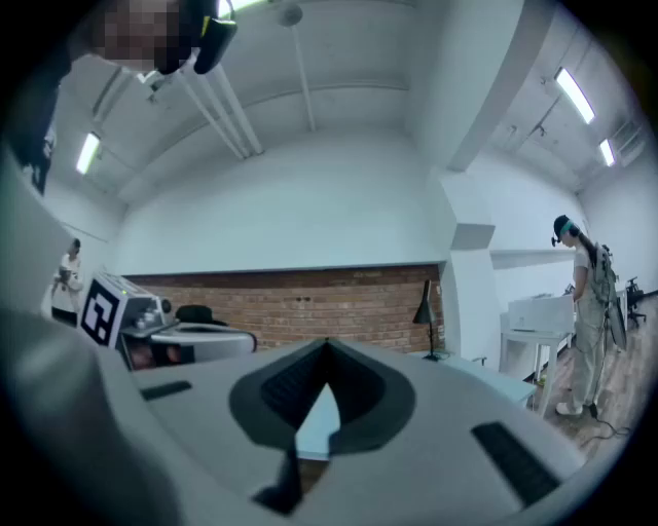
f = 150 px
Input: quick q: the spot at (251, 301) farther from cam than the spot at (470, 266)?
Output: Yes
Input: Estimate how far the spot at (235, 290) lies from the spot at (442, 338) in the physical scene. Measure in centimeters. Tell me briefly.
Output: About 171.6 centimetres, straight-line.
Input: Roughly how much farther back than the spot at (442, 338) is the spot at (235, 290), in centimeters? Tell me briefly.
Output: 22.8 centimetres.
